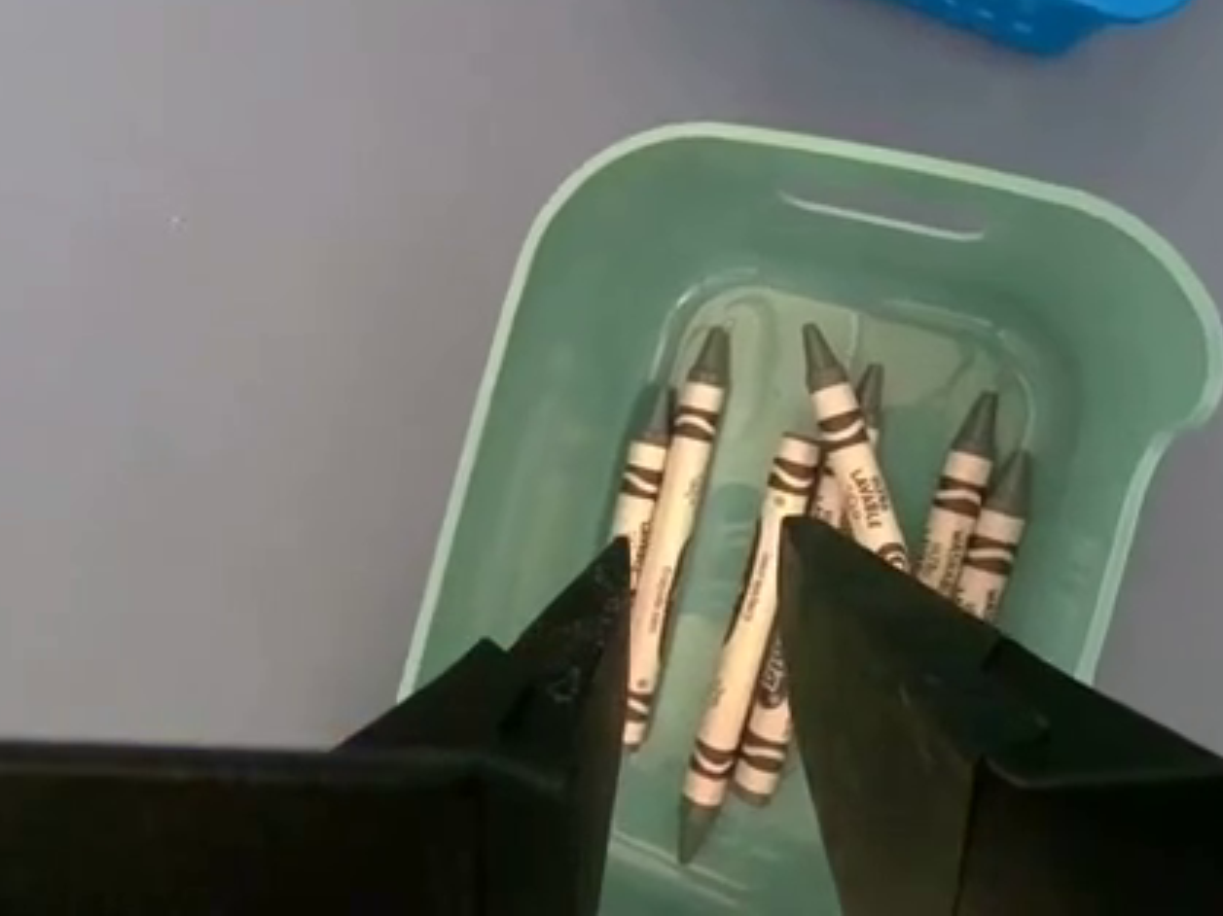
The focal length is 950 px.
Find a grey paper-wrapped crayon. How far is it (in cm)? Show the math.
Position in the image: (704, 389)
Edges: (624, 740), (717, 328)
Span in pixels = sqrt((717 - 624)**2 + (740 - 328)**2) = 422 px
Physical span ~ 8.7 cm
Distance from the camera = focal length * physical span / span in pixels = 950 * 8.7 / 422 = 19.6 cm
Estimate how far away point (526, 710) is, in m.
0.062
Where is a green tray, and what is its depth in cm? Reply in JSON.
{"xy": [976, 275], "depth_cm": 16.5}
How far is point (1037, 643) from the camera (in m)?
0.165
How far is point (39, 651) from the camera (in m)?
0.251
